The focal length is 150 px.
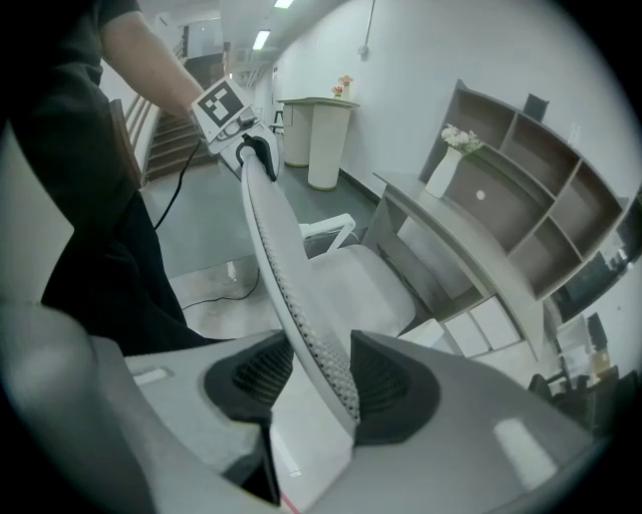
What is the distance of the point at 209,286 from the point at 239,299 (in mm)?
214

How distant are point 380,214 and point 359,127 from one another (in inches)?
41.23

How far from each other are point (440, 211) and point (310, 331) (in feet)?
2.296

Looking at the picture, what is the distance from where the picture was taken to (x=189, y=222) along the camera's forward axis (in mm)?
936

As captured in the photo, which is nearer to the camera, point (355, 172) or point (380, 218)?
point (380, 218)

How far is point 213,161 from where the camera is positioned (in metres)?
1.699

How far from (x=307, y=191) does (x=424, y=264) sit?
1156mm

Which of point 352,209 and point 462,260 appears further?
point 352,209

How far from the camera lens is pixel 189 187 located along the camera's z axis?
1.274 meters

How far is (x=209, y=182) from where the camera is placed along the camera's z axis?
1.348 metres

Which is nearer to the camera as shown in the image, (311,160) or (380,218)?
(380,218)

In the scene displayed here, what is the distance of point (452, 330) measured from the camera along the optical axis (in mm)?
500

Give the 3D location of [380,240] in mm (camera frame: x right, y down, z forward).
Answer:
(414, -115, 1022)

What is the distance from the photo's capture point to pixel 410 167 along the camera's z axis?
89.4cm

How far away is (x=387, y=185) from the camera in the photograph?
25.30 inches

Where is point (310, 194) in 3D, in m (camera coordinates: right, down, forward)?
(-0.104, -0.567, 1.310)

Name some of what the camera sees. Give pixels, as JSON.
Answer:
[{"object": "backrest", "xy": [285, 272]}]

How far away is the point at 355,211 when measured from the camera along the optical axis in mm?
1213
